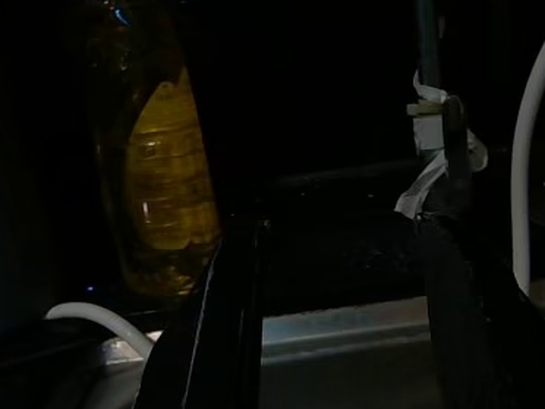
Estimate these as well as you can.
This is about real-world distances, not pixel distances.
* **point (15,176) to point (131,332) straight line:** 13.1 cm
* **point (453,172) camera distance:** 36.6 cm
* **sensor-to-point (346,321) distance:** 40.6 cm
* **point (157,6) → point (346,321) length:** 25.0 cm
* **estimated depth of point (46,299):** 43.2 cm
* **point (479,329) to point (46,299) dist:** 40.5 cm
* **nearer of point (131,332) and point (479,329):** Point (479,329)
